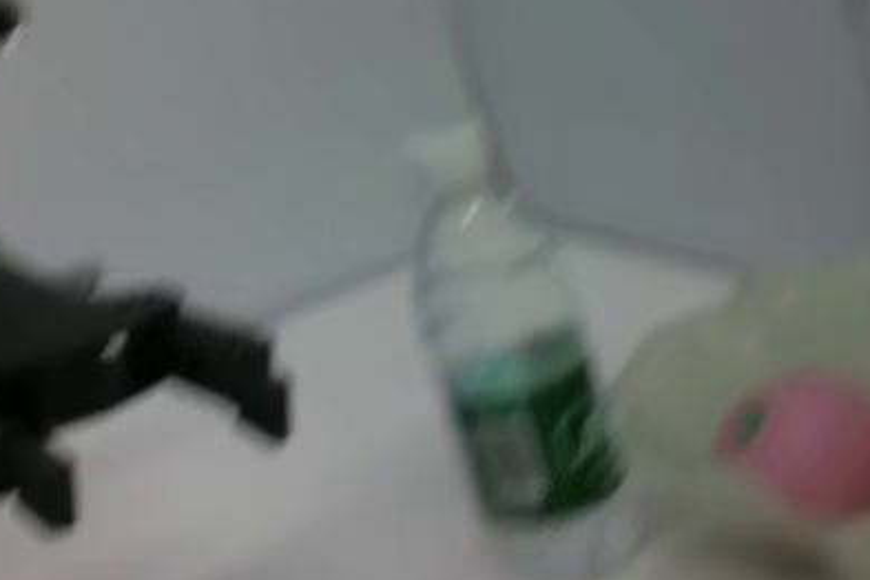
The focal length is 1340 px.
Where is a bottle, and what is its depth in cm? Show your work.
Position in the image: (503, 326)
Endpoints: (441, 377), (584, 330)
Apparent size = √((584 - 441)² + (377 - 330)²) = 151 px
Actual size ≈ 5.5 cm
Depth = focal length × actual size / apparent size = 1340 × 5.5 / 151 = 48.8 cm
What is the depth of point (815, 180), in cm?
66.7
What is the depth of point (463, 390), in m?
0.490
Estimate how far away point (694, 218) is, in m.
0.777
